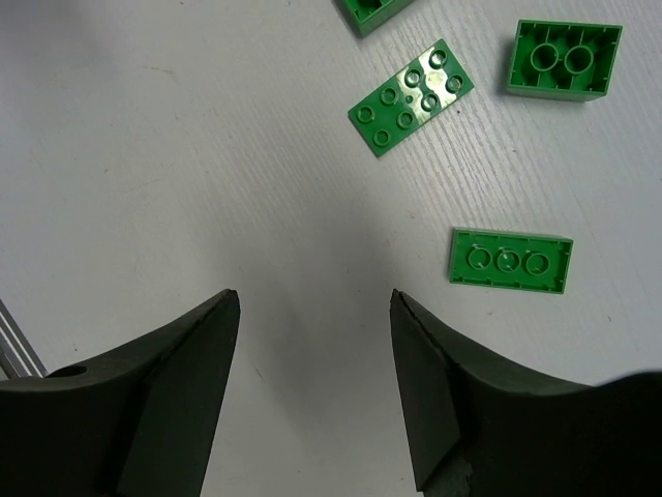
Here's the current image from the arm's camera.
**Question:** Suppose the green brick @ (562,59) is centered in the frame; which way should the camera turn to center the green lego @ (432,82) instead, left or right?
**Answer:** left

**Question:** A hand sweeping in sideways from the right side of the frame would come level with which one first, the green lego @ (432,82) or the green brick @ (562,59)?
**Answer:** the green brick

